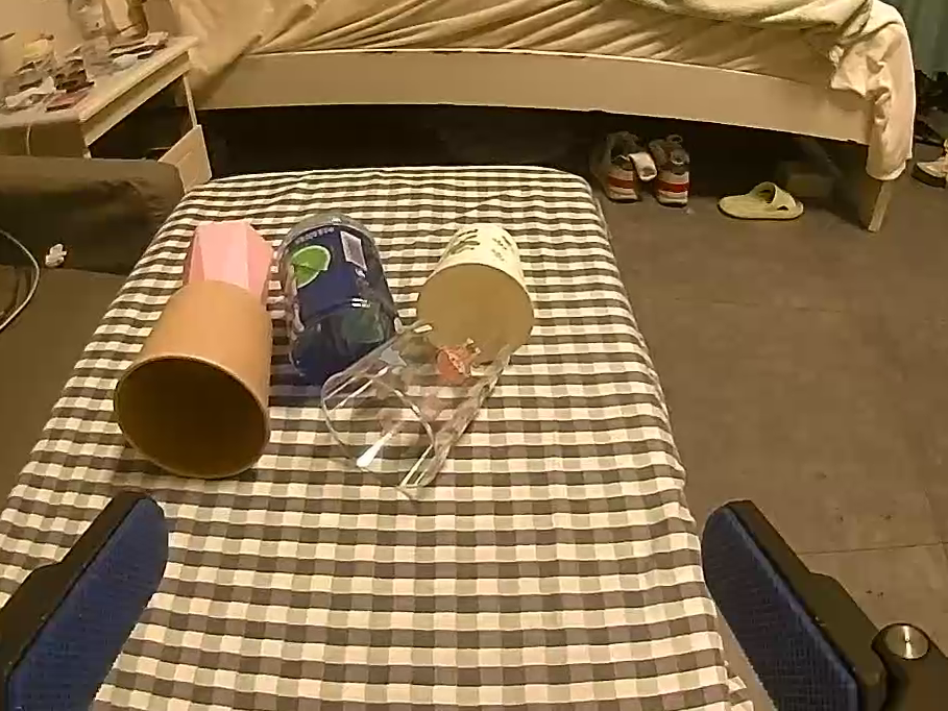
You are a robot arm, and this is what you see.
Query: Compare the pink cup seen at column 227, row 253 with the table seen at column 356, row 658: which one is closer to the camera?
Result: table
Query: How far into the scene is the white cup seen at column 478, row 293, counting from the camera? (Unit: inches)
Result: 15.1
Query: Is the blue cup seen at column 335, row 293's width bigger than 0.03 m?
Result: Yes
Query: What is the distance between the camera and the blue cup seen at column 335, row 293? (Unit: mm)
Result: 370
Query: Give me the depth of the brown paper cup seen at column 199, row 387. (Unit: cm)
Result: 37.7
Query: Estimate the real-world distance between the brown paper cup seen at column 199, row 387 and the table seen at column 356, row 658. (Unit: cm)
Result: 19.4
